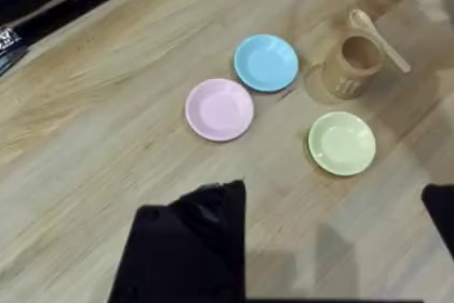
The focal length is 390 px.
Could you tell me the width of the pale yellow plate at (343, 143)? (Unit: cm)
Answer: About 8.1 centimeters across.
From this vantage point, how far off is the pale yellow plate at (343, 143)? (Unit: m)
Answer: 0.466 meters from the camera.
